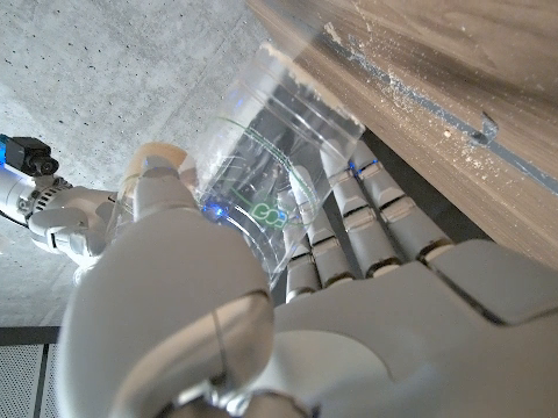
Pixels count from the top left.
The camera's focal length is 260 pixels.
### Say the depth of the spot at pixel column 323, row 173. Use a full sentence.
The range from the camera to the spot at pixel column 323, row 173 is 127 mm.

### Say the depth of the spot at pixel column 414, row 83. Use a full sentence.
The range from the camera to the spot at pixel column 414, row 83 is 227 mm.

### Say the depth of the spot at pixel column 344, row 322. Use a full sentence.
The range from the camera to the spot at pixel column 344, row 322 is 59 mm.

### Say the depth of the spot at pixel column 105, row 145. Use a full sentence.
The range from the camera to the spot at pixel column 105, row 145 is 886 mm.

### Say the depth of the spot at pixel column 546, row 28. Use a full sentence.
The range from the camera to the spot at pixel column 546, row 28 is 98 mm.

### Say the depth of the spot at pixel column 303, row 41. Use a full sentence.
The range from the camera to the spot at pixel column 303, row 41 is 489 mm.

